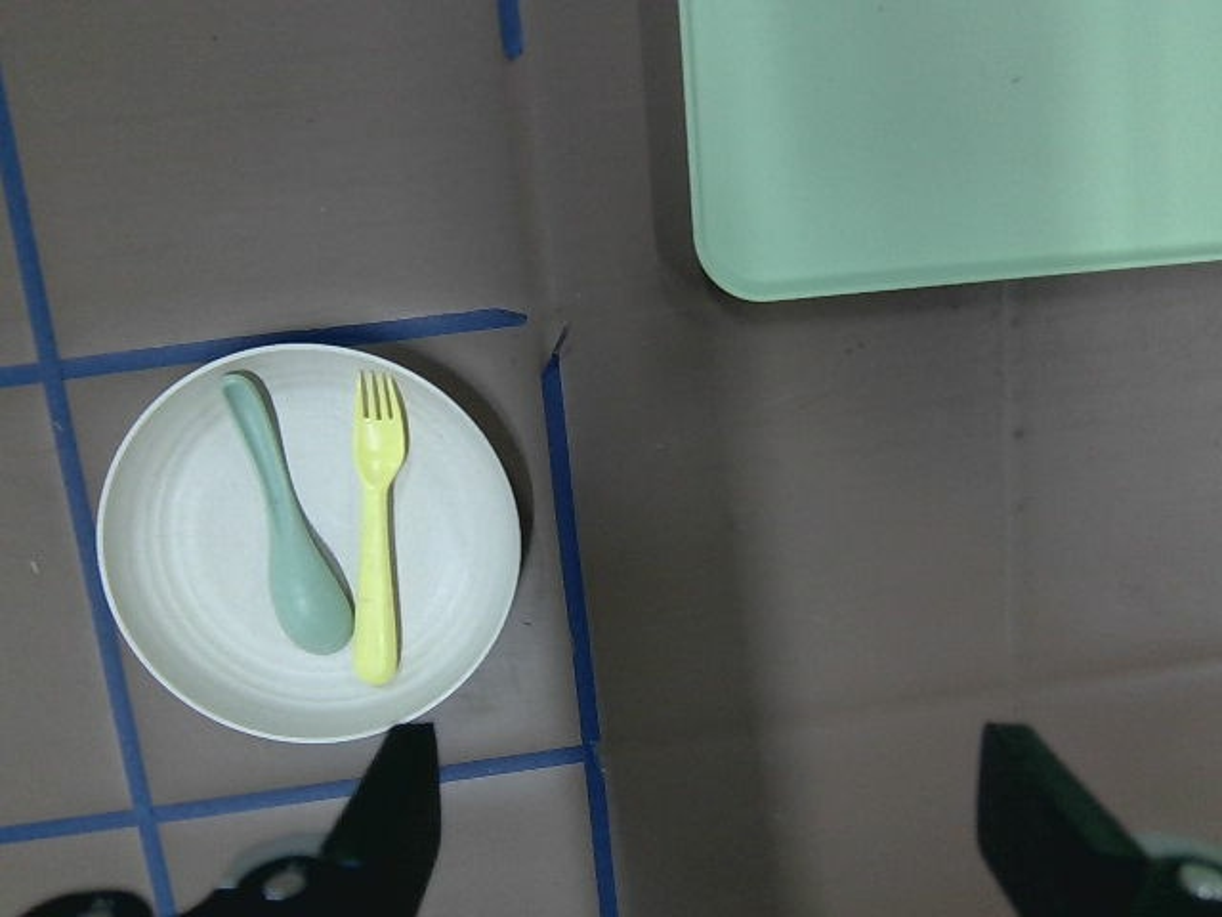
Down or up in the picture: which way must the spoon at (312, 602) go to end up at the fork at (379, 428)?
up
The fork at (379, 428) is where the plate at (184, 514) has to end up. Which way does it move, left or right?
right
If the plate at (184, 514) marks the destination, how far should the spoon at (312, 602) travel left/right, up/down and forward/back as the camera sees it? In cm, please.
6.4 cm to the left / 4.6 cm up / 0.7 cm back
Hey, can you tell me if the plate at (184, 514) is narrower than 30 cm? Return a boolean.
true
